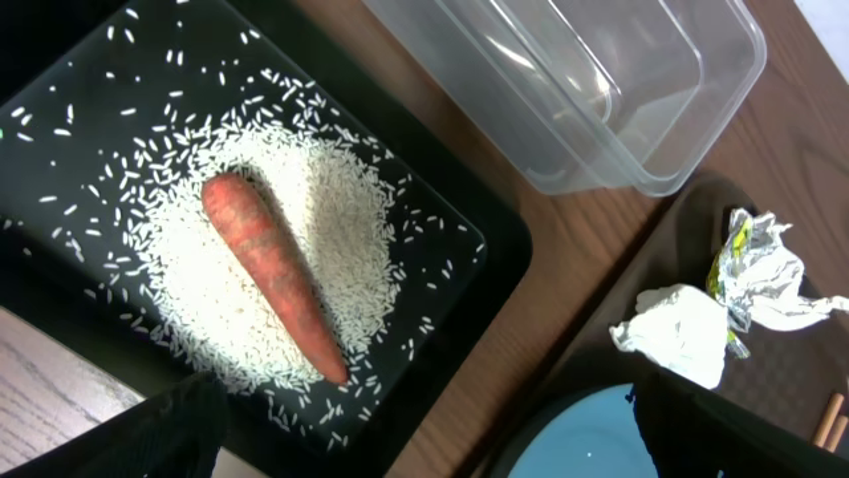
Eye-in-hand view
Input: lateral offset of the black tray at x=43, y=291 from the gripper fingers, in millimetres? Answer in JSON. Use signs: + is right.
Output: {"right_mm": -184}
Input: How far should the end effector advance along its axis to be level with the black tray at x=43, y=291, in millimetres? Answer in JSON.
Output: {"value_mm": 101}
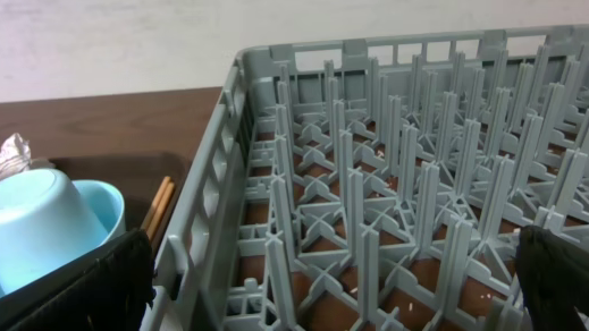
Input: lateral offset of the grey rack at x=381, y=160 from the gripper fingers, in millimetres? Answer in JSON. Positive means right.
Output: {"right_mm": 57}
Input: How far should the end effector advance along its axis to be level with the brown tray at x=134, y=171, in millimetres? Answer in JSON.
Output: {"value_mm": 281}
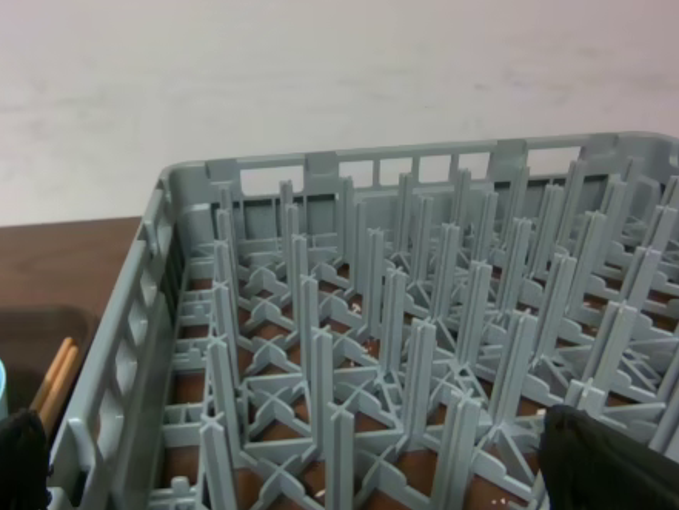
Input: lateral offset of the grey rack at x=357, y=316 from the gripper fingers, in millimetres? Answer in JSON. Use signs: + is right.
Output: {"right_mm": 56}
Input: How far should the end effector advance along its axis to be level with the grey rack, in millimetres? Answer in JSON.
Output: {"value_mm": 268}
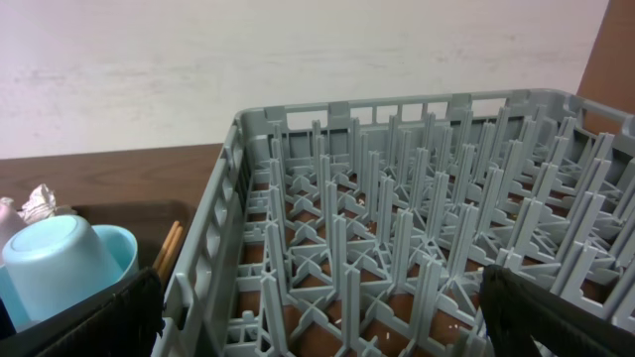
Input: lateral offset of the brown tray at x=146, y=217 from the gripper fingers, in millimetres? Answer in JSON. Count right as positive.
Output: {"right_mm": -219}
Input: How far should the end effector advance along its axis to be level with the brown tray, in millimetres? Answer in JSON.
Output: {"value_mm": 282}
